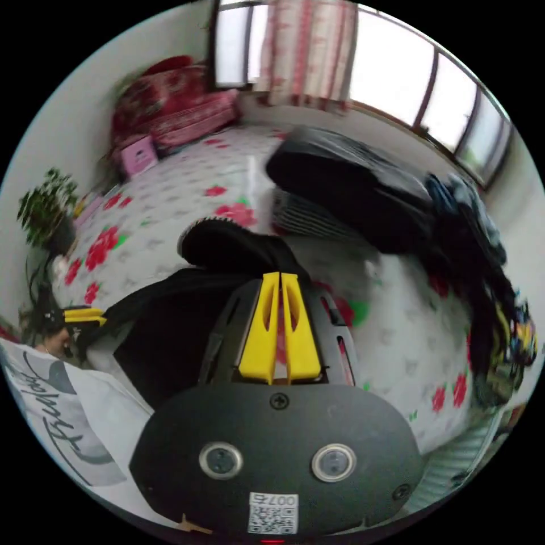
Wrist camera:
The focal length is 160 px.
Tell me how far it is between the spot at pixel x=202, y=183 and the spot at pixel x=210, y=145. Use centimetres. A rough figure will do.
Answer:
That's roughly 64 centimetres.
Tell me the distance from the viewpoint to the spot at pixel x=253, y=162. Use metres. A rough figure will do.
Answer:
Looks like 0.70 metres.
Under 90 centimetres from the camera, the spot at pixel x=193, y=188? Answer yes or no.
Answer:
yes
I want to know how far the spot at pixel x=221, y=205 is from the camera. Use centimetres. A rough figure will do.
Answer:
About 51 centimetres.
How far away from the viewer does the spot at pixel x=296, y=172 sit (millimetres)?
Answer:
The depth is 253 millimetres.
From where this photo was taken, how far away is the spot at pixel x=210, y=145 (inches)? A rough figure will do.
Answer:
Maybe 35 inches.
